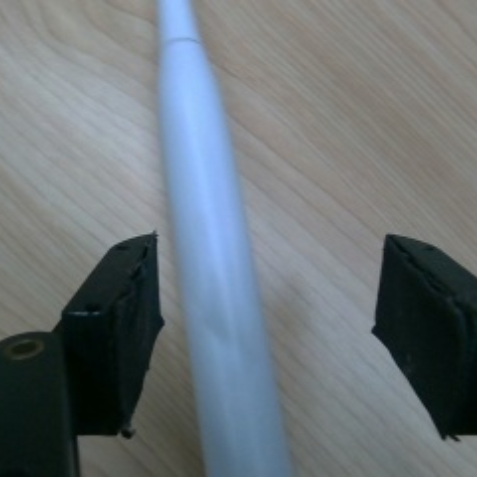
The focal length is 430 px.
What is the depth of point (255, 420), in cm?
11.3
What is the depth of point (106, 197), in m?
0.15
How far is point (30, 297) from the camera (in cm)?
14.5
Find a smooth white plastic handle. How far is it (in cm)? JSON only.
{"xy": [241, 426], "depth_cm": 10.9}
